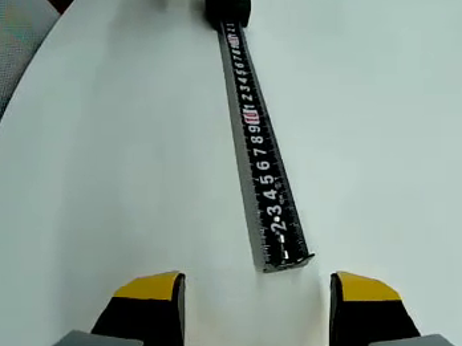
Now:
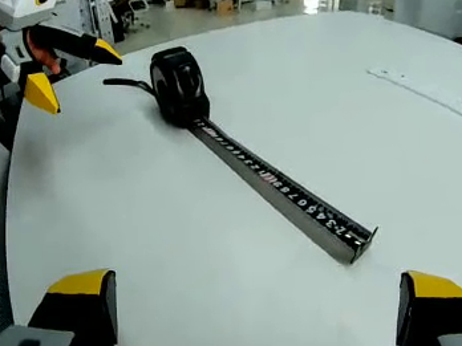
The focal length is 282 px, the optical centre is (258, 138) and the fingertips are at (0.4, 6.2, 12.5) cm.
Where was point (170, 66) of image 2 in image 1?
out of view
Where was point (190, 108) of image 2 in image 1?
[228, 9]
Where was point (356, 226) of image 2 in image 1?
[298, 232]
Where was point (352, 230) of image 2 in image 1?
[290, 235]
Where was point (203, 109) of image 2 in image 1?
[242, 15]
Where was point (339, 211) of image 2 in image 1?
[293, 201]
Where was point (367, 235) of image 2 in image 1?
[301, 253]
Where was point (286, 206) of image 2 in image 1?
[243, 161]
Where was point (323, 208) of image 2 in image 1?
[280, 186]
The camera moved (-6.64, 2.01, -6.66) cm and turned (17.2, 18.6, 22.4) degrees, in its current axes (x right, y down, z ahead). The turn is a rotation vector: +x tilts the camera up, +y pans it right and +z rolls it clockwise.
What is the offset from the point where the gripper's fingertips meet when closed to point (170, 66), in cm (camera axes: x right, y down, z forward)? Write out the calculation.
Match in image 1: out of view, so can't triangulate
Estimated depth ≈ 29.8 cm
Right of the camera ≈ -9.8 cm
Down from the camera ≈ -8.0 cm
Offset = (right, down, depth) - fingertips = (-9.8, -8.0, 29.8) - (0.4, 6.2, 12.5) = (-10.2, -14.2, 17.3) cm
Would closing now pinch that exact spot? no
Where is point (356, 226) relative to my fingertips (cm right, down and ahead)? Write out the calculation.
Match in image 1: (298, 232)
Lens distortion: significant, but it mostly cancels in the depth
With the camera's turn undone = (298, 232) rotated by (-17.2, -18.6, -22.4) degrees = (262, 327)
Disparity in y = 327 - 226 = 101 px
Pixels from centre = 327 - 138 = 189 px
Depth = (focal length · move down - pixels from centre · move ahead) / disparity = (282 · 2.01 - 189 · (-6.66)) / 101 = (566.82 - (-1258.74)) / 101 = 1825.56 / 101 = 18.1 cm
Right of the camera ≈ 6.8 cm
Down from the camera ≈ 6.1 cm
Offset = (right, down, depth) - fingertips = (6.8, 6.1, 18.1) - (0.4, 6.2, 12.5) = (6.4, -0.1, 5.6) cm
Would closing now pinch that exact spot? no
